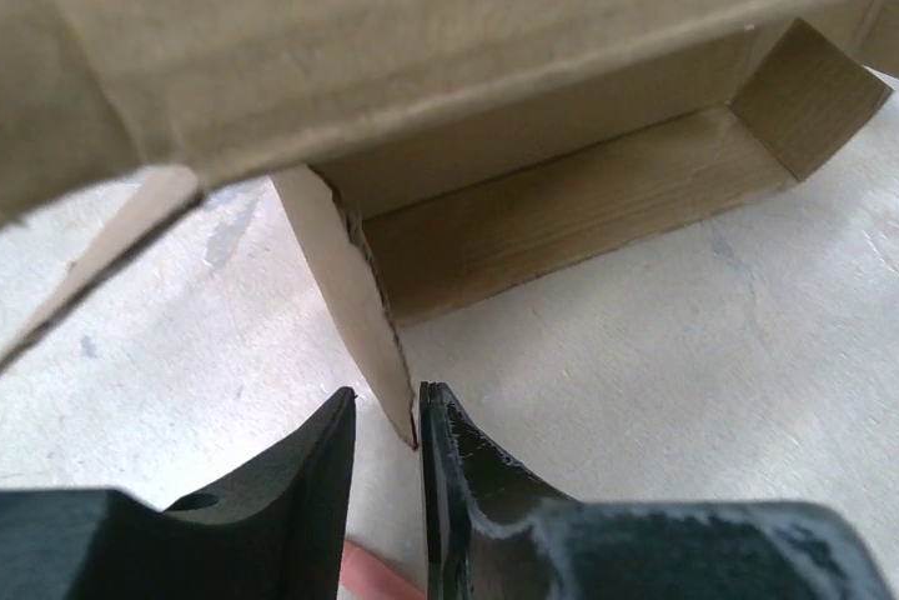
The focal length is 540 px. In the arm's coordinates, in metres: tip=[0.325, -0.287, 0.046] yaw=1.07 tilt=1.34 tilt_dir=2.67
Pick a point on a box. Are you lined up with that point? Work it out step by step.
Box: pixel (512, 134)
Where the gripper would land if it went straight down: (407, 419)
Gap right in the image ≈ 0.039 m
Gap up in the image ≈ 0.095 m
Image right, in the arm's axes = (cos(yaw), sin(yaw)) = (cos(1.07), sin(1.07)) = (0.480, 0.877)
Image up, in the arm's axes = (-sin(yaw), cos(yaw)) = (-0.877, 0.480)
Move = gap right × image right + gap up × image up = 0.039 × (0.480, 0.877) + 0.095 × (-0.877, 0.480) = (-0.065, 0.080) m
New position = tip + move = (0.325, -0.287) + (-0.065, 0.080) = (0.260, -0.207) m
Length of the move = √((-0.065)² + 0.080²) = 0.103 m
Lined up (within 0.02 m)? 0.103 ≥ 0.02, so no
